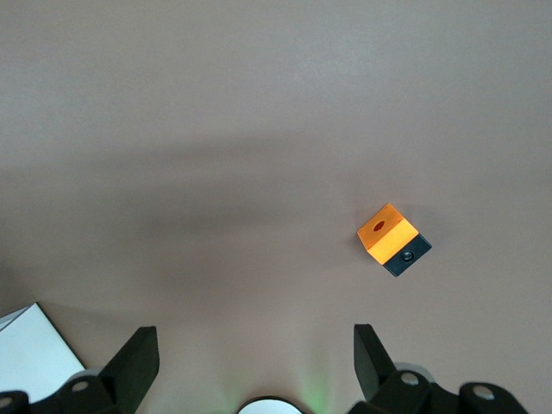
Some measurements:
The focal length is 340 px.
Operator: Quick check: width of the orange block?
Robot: Roughly 6.9cm.
